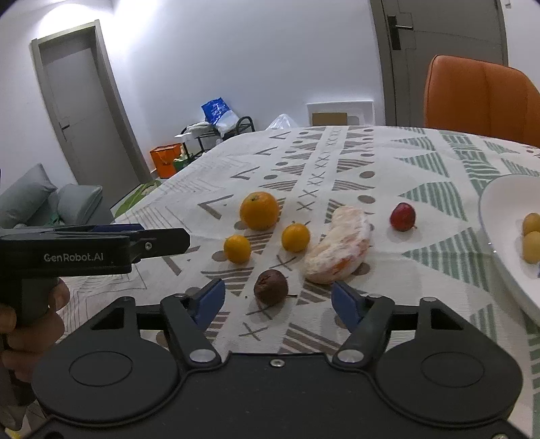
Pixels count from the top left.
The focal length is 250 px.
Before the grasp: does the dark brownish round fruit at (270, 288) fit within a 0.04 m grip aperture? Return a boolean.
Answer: true
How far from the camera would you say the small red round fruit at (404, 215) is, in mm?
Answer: 198 mm
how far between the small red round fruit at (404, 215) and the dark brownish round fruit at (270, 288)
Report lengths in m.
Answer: 0.128 m
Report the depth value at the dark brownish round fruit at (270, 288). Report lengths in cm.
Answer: 16.9 cm
